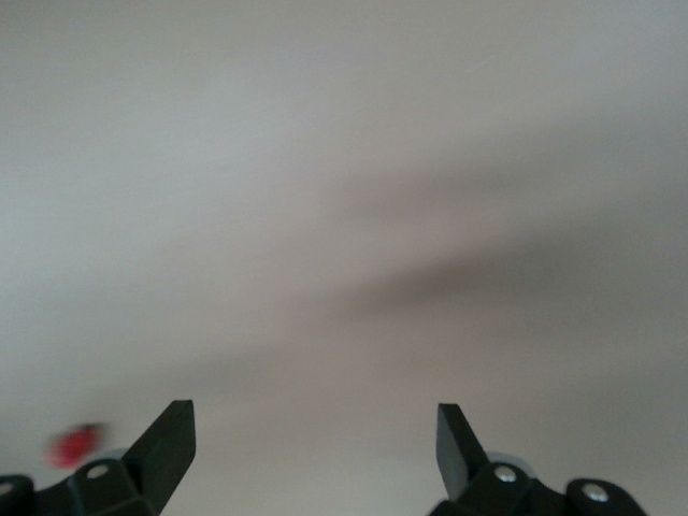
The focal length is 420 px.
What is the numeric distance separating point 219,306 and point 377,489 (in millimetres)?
210

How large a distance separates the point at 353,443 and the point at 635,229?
27.2 centimetres

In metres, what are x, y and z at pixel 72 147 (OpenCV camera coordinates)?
(-0.200, -0.082, 0.301)

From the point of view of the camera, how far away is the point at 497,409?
0.33 metres

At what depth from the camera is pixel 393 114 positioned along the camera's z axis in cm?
28.0

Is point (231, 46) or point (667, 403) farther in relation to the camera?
point (667, 403)

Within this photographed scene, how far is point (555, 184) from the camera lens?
285 mm

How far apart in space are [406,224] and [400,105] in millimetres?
81

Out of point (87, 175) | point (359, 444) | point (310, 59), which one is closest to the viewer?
point (310, 59)

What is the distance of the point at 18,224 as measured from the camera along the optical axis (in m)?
0.32

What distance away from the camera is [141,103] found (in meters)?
0.29

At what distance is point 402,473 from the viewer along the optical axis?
35.5cm

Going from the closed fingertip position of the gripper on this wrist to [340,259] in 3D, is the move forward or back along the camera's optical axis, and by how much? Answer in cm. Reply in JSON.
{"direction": "forward", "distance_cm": 14.5}

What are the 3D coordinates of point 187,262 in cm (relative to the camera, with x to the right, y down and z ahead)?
(-12.2, 0.2, 31.8)

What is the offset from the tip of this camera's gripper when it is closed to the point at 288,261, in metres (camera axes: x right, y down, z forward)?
(-0.033, -0.058, 0.149)

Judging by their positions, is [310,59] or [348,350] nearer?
[310,59]

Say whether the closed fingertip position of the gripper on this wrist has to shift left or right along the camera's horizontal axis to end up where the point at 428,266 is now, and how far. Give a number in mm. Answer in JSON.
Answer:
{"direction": "right", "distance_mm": 71}

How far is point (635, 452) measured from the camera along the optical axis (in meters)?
0.34

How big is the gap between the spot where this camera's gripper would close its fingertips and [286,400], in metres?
0.19

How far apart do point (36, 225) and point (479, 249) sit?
0.34 metres

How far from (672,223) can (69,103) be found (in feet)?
1.42

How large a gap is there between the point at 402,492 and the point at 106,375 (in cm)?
27.3

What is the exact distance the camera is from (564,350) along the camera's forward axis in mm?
316

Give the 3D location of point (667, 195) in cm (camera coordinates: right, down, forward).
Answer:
(21.9, -4.4, 28.2)

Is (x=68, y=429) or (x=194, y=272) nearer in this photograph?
(x=194, y=272)

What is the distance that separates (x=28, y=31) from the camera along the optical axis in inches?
11.11

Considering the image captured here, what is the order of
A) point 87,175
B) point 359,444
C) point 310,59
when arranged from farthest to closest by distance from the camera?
1. point 359,444
2. point 87,175
3. point 310,59
